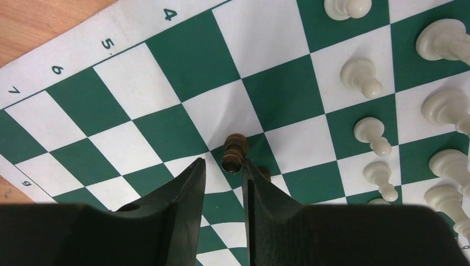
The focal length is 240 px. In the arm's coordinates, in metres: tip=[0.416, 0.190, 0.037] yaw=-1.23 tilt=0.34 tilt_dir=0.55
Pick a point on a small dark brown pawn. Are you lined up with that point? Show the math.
Small dark brown pawn: at (237, 144)
Going straight down, the gripper lands at: (223, 163)
Gap right in the picture: about 0.009 m
Gap up in the picture: about 0.013 m
Picture right, in the arm's axes = (cos(yaw), sin(yaw)) = (cos(-1.23), sin(-1.23)) = (0.334, -0.942)
Picture up, in the arm's axes = (-sin(yaw), cos(yaw)) = (0.942, 0.334)
Move = gap right * picture right + gap up * picture up = 0.009 * (0.334, -0.942) + 0.013 * (0.942, 0.334) = (0.015, -0.004) m
Goal = tip + move = (0.416, 0.190) + (0.015, -0.004) = (0.431, 0.186) m
Distance to move = sqrt(0.015^2 + (-0.004)^2) = 0.016 m
Lined up (within 0.02 m)? 0.016 < 0.02, so yes
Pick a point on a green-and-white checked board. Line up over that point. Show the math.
Green-and-white checked board: at (128, 97)
Going straight down, the gripper lands at: (223, 163)
Gap right in the picture: about -0.057 m
Gap up in the picture: about 0.038 m
Picture right, in the arm's axes = (cos(yaw), sin(yaw)) = (cos(-1.23), sin(-1.23)) = (0.334, -0.942)
Picture up, in the arm's axes = (-sin(yaw), cos(yaw)) = (0.942, 0.334)
Move = gap right * picture right + gap up * picture up = -0.057 * (0.334, -0.942) + 0.038 * (0.942, 0.334) = (0.017, 0.066) m
Goal = tip + move = (0.416, 0.190) + (0.017, 0.066) = (0.433, 0.256) m
Distance to move = sqrt(0.017^2 + 0.066^2) = 0.068 m
Already lined up (within 0.02 m)? 0.068 >= 0.02, so no
